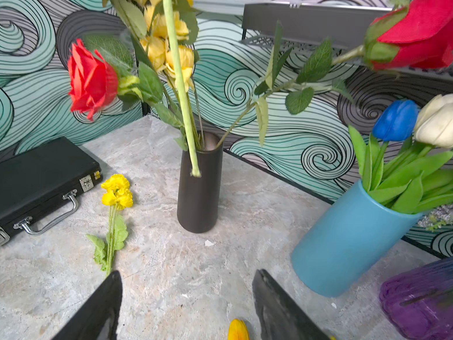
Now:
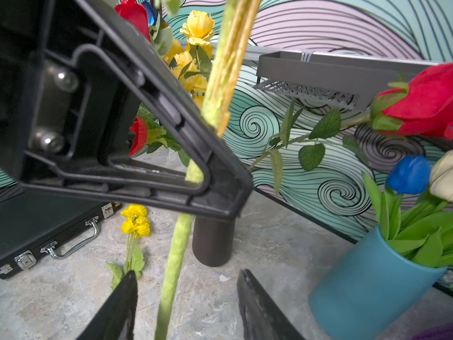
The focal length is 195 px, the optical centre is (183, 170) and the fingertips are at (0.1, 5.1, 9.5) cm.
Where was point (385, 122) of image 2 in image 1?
[381, 49]
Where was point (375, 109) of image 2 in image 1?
[369, 37]
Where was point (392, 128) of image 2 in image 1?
[387, 56]
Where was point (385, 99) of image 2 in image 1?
[381, 24]
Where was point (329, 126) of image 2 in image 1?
[318, 64]
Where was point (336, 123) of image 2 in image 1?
[327, 60]
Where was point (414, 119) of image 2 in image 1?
[412, 42]
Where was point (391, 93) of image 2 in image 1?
[389, 16]
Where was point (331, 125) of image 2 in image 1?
[321, 63]
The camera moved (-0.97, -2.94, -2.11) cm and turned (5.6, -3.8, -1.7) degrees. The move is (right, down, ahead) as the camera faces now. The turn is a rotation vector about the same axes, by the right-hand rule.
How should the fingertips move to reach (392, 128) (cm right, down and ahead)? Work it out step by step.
Match in image 1: (387, 56)
Lens distortion: small, but non-square pixels can throw off triangulation
Depth by eye: about 17.6 cm
Right of the camera: about 18.9 cm
Down from the camera: about -3.6 cm
Offset = (right, down, depth) - fingertips = (18.9, -3.6, 17.6) - (0.1, 5.1, 9.5) = (18.8, -8.7, 8.1) cm
Between the fingers? no
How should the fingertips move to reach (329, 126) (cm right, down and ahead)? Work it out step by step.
Match in image 1: (318, 64)
Lens distortion: small, but non-square pixels can throw off triangulation
Depth by eye: about 21.1 cm
Right of the camera: about 15.7 cm
Down from the camera: about -4.4 cm
Offset = (right, down, depth) - fingertips = (15.7, -4.4, 21.1) - (0.1, 5.1, 9.5) = (15.6, -9.5, 11.6) cm
Between the fingers? no
